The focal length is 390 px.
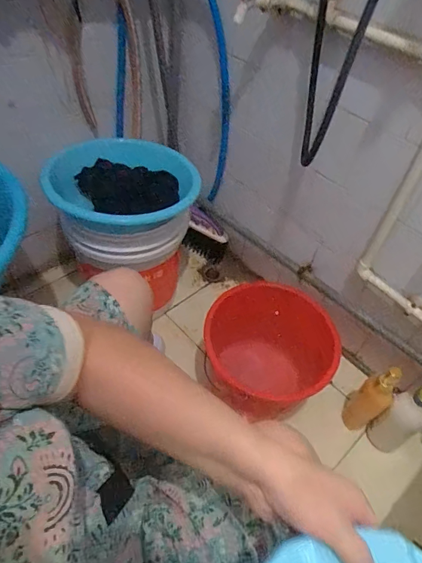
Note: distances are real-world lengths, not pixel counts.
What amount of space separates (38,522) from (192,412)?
0.413 ft

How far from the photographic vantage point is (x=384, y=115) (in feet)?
2.445

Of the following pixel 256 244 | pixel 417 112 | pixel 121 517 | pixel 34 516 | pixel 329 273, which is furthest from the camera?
pixel 256 244

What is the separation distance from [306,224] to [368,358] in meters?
0.410

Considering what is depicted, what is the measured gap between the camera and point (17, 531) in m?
0.247

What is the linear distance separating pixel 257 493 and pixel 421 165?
2.091ft

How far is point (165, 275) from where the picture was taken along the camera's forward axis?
40.03 inches

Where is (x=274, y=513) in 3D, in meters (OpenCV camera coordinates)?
(0.049, 0.177, 0.299)

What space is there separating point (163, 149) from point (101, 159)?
0.154 meters

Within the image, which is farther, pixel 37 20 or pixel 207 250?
pixel 207 250

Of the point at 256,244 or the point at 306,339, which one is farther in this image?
the point at 256,244

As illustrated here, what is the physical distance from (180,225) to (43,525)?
0.660 m

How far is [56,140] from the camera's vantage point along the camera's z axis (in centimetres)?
108.9

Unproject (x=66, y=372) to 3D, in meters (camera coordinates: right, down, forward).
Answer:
(-0.119, 0.075, 0.324)

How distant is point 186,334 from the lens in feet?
3.803

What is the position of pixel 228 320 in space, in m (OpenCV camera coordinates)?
(0.040, 0.091, 0.915)

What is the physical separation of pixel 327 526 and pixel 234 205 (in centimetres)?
96.3

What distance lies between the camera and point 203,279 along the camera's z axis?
4.079 feet

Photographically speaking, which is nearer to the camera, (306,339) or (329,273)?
(306,339)

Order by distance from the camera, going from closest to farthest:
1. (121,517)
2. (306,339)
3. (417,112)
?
(121,517) → (417,112) → (306,339)

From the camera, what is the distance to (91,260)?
0.901 m

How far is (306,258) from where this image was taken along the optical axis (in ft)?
3.402

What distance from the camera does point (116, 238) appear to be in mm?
830
